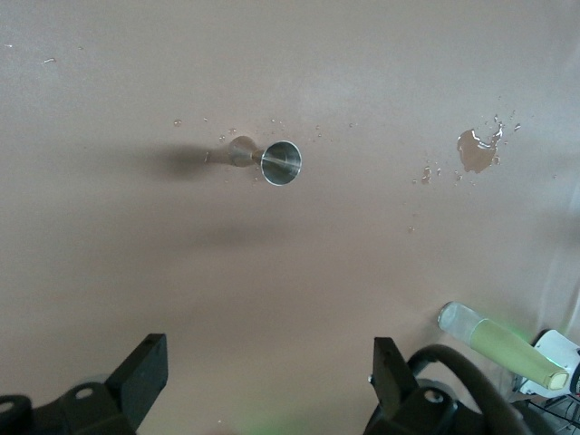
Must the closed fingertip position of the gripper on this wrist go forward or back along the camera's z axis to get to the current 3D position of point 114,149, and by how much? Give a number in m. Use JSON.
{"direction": "forward", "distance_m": 0.234}

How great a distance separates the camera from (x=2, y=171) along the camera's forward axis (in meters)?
0.36

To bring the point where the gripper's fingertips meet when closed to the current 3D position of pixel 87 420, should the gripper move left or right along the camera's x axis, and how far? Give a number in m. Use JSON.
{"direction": "left", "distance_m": 0.043}

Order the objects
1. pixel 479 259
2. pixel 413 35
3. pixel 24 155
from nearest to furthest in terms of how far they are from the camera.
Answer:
pixel 24 155, pixel 413 35, pixel 479 259

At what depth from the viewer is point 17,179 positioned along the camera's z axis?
36.5cm

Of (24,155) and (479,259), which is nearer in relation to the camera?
(24,155)

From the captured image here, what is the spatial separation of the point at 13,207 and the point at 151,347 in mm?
342

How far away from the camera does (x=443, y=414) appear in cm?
9.7

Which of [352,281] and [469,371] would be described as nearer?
[469,371]

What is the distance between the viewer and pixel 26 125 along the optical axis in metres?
0.36

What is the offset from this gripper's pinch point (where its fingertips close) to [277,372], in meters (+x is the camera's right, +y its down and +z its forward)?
(-0.016, 0.202, 0.446)

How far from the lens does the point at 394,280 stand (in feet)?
2.25

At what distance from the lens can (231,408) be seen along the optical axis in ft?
1.91

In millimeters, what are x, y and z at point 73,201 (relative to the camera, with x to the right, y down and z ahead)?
(-247, -22, 394)

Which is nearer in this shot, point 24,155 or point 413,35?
point 24,155

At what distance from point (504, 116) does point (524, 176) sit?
17.5 cm

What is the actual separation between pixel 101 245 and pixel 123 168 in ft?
0.32

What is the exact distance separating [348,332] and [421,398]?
587mm

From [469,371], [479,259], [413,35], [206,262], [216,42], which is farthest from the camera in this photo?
[479,259]

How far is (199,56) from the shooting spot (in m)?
0.41

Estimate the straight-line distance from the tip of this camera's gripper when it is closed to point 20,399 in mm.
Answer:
94

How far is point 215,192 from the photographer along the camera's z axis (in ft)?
1.54

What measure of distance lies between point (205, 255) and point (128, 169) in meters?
0.15

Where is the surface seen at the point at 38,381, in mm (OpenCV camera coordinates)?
(-312, 196, 428)

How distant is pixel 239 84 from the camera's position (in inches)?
17.50

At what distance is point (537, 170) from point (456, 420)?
35.81 inches

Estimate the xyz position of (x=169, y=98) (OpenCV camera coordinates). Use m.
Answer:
(-0.144, -0.145, 0.411)
